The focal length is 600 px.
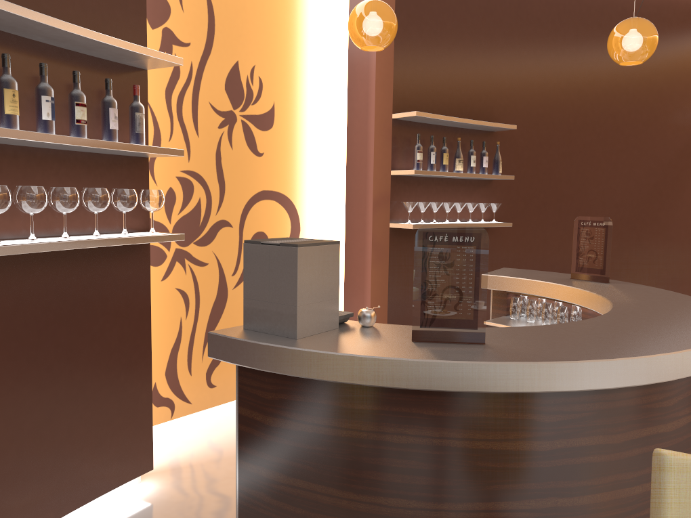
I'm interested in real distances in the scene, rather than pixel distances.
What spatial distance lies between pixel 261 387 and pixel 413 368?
59 centimetres

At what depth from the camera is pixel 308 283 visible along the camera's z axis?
2.16 meters

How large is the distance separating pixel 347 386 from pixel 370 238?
13.1ft

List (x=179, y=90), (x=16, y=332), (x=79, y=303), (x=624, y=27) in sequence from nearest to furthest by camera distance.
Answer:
(x=16, y=332), (x=79, y=303), (x=624, y=27), (x=179, y=90)

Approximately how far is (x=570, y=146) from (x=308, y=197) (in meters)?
2.77

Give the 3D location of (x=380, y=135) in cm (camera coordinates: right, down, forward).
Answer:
(28, -100, 488)

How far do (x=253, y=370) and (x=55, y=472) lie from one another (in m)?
1.28

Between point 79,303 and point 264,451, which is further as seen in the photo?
point 79,303

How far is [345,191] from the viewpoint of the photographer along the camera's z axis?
219 inches

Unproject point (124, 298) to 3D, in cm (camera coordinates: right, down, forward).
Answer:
(-112, 20, 306)

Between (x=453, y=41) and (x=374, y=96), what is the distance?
3.19ft

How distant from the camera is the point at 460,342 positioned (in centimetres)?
213

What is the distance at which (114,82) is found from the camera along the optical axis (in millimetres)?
2920

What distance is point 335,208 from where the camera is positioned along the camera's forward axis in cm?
549

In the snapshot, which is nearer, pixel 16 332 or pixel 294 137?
pixel 16 332

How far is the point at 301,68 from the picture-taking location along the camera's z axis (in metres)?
5.02

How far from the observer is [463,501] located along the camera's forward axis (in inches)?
78.0

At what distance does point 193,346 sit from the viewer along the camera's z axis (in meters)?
4.40

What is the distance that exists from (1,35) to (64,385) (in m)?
1.52

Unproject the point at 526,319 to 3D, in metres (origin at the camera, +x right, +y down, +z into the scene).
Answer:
(1.21, 0.40, 4.01)

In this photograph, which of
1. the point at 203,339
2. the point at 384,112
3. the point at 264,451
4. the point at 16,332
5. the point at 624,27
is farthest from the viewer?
the point at 384,112

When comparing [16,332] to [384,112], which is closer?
[16,332]

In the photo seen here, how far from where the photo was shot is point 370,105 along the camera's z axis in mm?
5857
